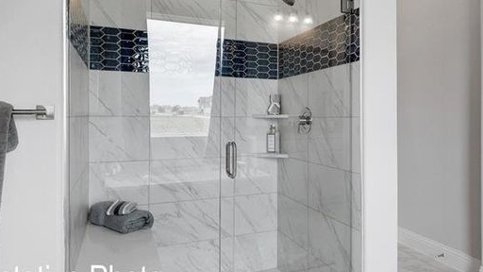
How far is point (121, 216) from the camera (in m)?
1.980
